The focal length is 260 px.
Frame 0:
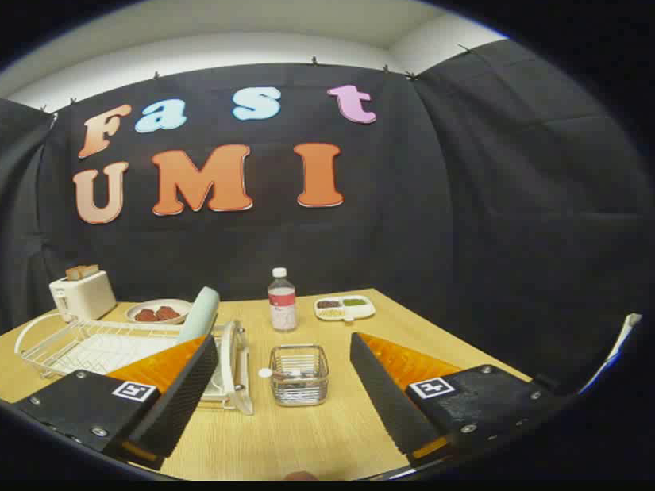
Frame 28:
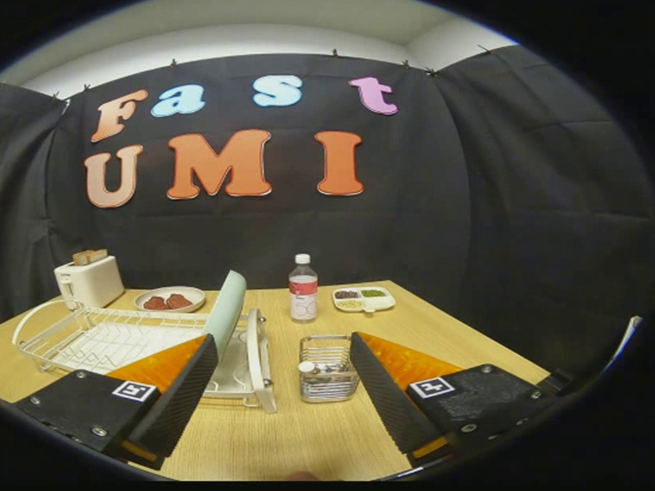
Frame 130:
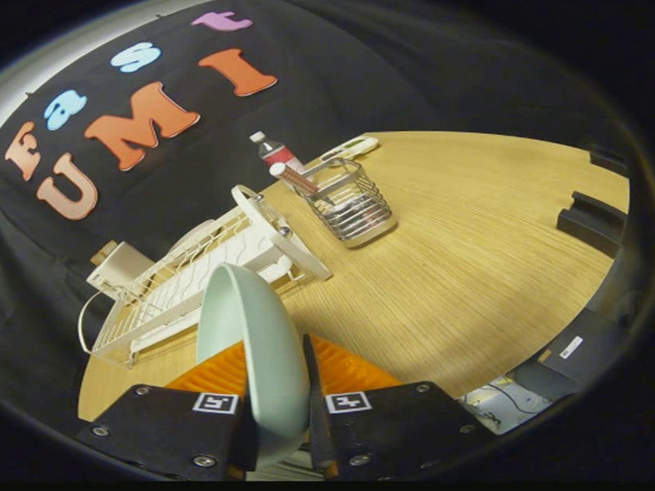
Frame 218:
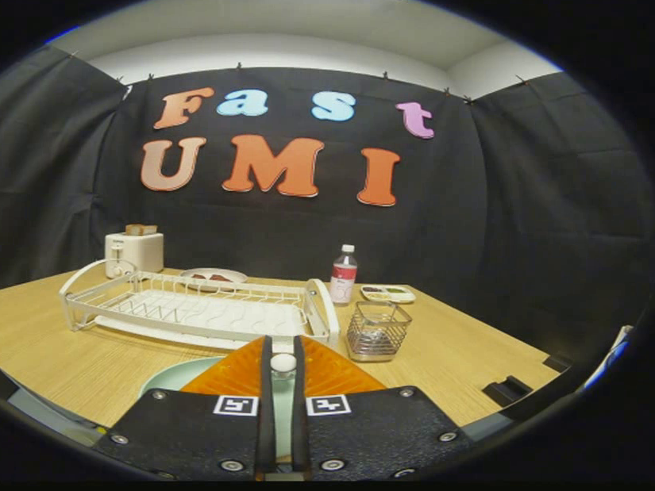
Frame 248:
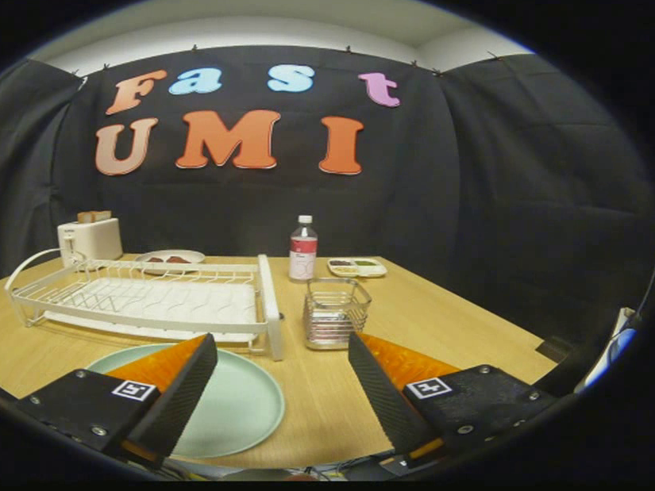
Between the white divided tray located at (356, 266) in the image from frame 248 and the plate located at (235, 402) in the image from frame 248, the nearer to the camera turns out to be the plate.
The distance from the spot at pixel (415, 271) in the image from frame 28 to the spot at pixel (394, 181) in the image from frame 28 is 372 mm.
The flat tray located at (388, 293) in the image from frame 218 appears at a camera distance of 798 mm.
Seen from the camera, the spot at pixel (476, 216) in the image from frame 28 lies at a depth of 886 mm.
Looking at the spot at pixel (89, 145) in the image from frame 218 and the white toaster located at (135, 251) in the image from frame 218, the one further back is the spot at pixel (89, 145) in the image from frame 218.
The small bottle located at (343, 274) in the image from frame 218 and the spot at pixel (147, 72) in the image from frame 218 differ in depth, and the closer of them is the small bottle located at (343, 274) in the image from frame 218.
